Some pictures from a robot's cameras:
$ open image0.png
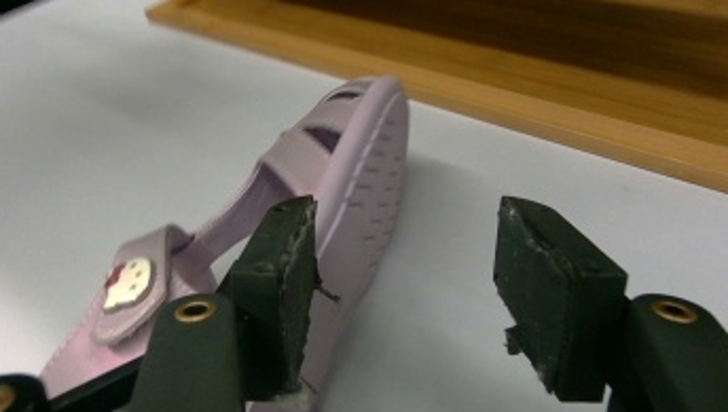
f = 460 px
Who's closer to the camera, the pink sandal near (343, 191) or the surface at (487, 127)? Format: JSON {"value": "pink sandal near (343, 191)"}
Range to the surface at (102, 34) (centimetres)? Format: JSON {"value_cm": 39.2}
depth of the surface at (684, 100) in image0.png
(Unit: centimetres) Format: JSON {"value_cm": 23.9}
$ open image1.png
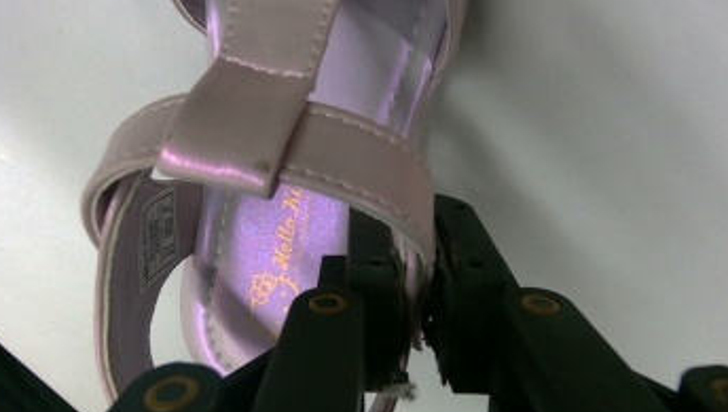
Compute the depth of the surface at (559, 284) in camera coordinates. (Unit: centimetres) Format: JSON {"value_cm": 13.7}
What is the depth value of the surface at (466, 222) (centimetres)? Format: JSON {"value_cm": 9.1}
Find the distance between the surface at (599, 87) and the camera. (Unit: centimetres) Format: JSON {"value_cm": 12.4}
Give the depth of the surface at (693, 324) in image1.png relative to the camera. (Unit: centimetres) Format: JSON {"value_cm": 13.8}
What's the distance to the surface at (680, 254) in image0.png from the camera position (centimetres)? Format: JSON {"value_cm": 18.4}
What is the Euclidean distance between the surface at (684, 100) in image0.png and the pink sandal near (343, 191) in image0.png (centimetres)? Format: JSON {"value_cm": 20.7}
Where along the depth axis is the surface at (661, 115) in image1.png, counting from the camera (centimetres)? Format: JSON {"value_cm": 12.5}
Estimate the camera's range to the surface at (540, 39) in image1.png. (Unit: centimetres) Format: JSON {"value_cm": 12.2}
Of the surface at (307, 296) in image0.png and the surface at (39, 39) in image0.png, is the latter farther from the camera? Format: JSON {"value": true}
